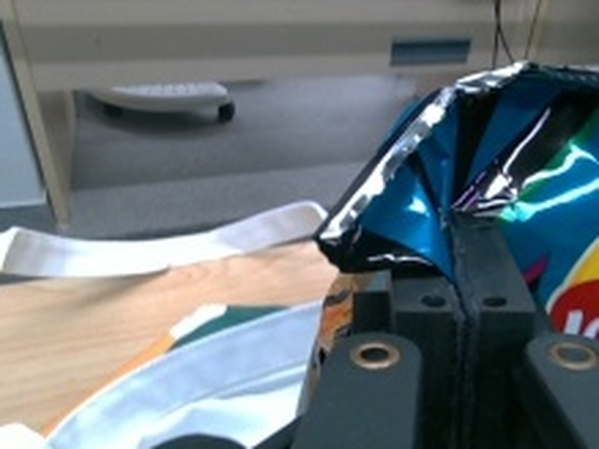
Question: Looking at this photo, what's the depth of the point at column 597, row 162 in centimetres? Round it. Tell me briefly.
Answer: Around 11 centimeters.

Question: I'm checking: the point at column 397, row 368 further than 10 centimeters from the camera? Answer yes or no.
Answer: no

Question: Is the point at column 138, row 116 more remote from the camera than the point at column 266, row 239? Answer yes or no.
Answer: yes

